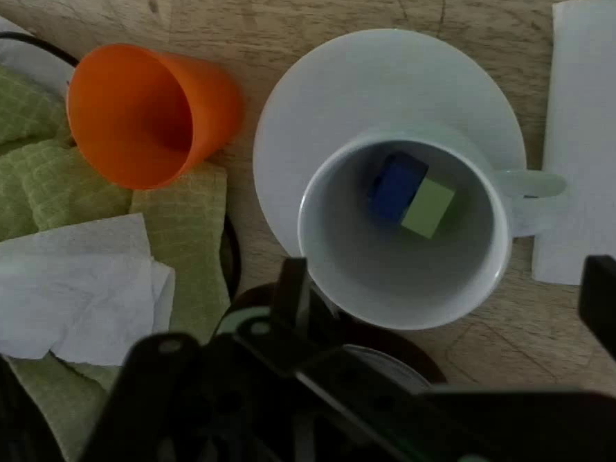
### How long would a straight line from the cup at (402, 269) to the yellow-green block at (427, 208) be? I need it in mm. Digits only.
38

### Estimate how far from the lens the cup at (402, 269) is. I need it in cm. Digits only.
27.6

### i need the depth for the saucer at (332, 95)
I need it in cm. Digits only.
31.2

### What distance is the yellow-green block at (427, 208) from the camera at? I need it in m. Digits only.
0.285

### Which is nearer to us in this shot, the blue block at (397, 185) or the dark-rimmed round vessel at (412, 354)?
blue block

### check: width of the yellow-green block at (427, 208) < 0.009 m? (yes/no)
no

